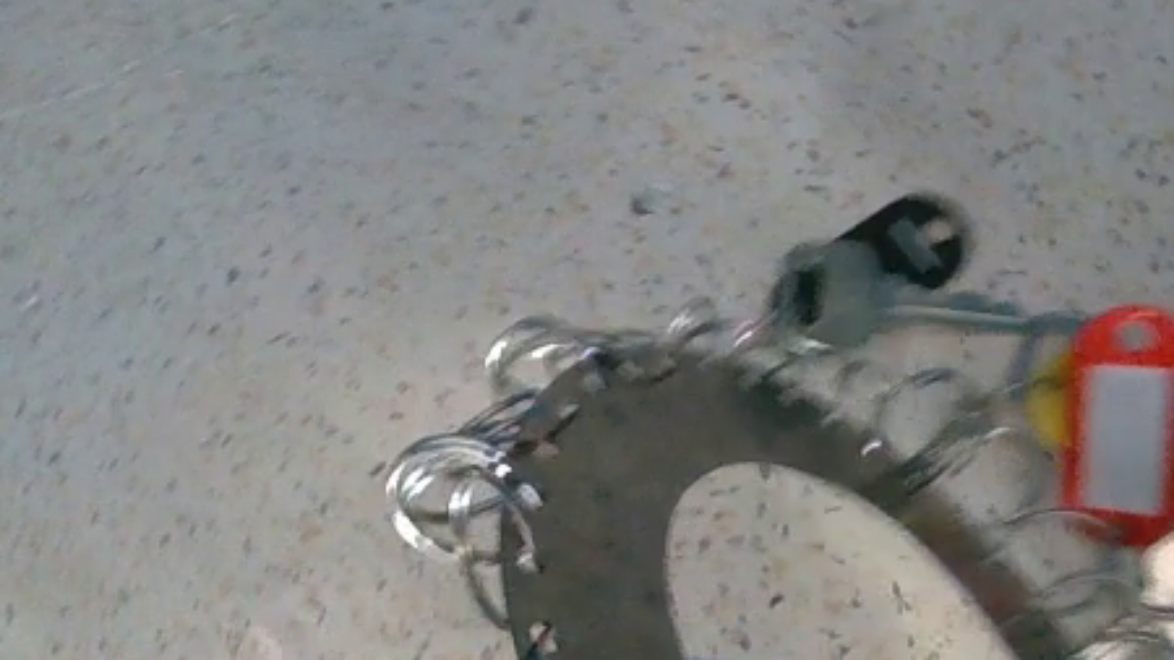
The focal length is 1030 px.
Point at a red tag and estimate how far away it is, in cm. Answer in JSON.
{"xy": [1128, 397], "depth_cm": 20.7}
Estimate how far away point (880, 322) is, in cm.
22.8
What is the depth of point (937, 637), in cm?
21.6
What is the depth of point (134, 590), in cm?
27.5
